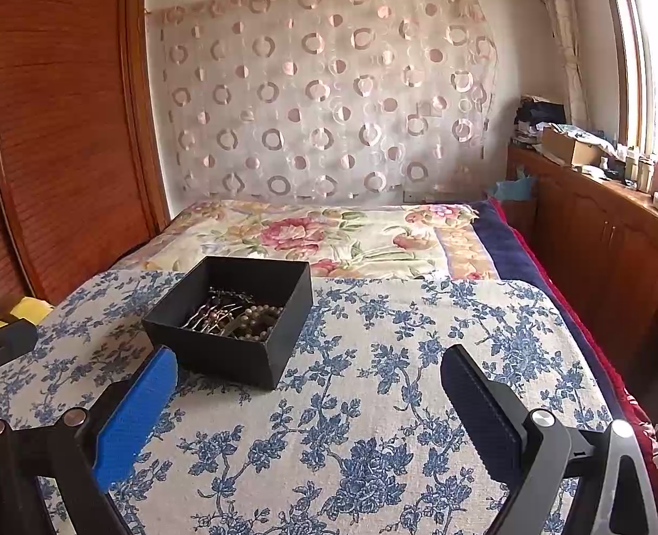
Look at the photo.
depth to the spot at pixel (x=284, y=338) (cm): 27
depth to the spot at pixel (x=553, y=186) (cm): 140
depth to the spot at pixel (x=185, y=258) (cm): 106
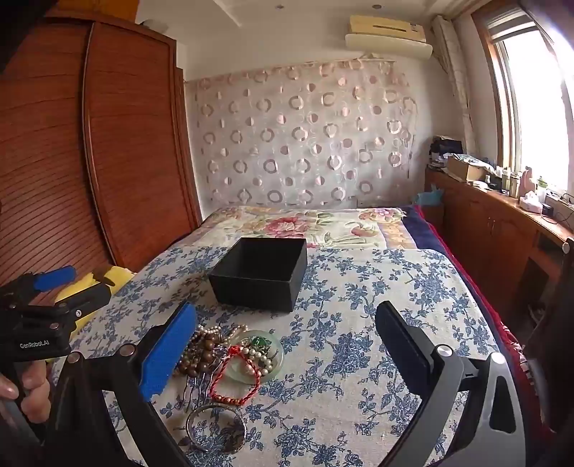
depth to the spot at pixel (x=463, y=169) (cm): 122
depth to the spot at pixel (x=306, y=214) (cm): 146
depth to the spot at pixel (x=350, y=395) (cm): 18
